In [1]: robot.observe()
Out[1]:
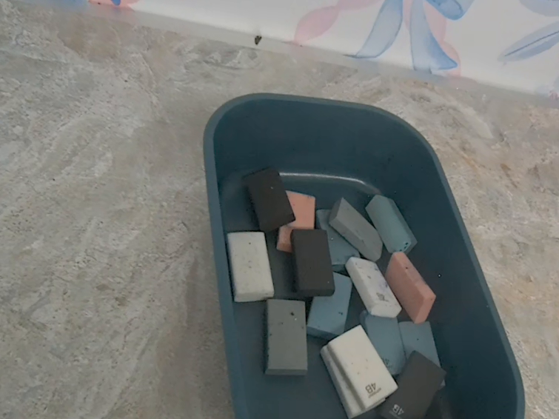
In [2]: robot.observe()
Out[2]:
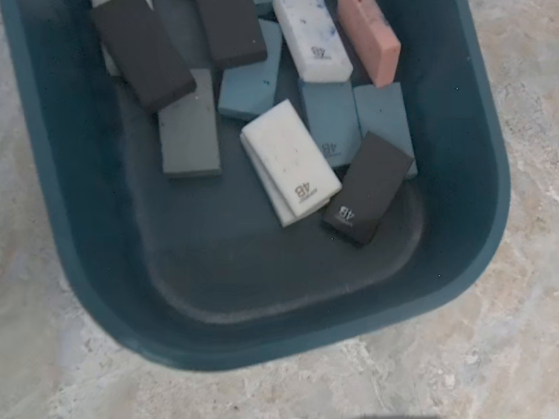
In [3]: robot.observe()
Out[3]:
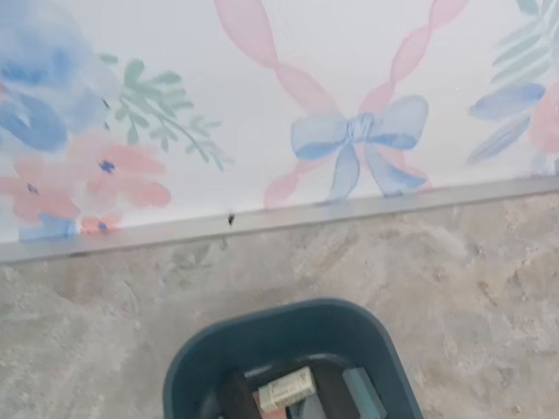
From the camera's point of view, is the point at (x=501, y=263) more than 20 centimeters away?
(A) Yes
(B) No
A
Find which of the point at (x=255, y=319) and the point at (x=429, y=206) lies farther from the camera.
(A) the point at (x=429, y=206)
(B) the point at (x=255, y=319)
A
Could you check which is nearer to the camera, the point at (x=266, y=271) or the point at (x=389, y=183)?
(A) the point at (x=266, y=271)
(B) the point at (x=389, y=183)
A
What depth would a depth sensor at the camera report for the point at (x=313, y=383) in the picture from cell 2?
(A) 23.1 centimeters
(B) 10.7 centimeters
A
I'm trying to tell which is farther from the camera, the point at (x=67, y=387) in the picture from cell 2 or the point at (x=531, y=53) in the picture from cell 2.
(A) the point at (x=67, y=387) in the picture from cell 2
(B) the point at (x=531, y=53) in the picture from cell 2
B
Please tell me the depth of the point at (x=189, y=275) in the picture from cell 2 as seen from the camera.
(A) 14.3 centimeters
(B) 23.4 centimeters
B
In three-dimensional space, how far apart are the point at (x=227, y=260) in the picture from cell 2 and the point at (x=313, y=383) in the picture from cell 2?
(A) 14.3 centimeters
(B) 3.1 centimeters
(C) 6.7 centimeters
C
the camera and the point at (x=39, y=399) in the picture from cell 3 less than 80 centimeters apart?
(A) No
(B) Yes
B
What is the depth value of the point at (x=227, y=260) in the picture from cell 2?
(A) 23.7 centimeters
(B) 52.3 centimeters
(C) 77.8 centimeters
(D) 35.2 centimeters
A
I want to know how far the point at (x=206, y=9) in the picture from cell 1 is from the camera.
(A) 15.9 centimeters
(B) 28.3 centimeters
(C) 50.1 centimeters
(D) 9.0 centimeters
C
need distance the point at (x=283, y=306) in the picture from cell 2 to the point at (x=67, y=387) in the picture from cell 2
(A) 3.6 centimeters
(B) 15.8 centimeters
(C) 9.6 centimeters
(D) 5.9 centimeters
C
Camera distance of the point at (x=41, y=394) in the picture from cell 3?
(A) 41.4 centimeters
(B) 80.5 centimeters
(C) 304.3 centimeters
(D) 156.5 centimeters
A
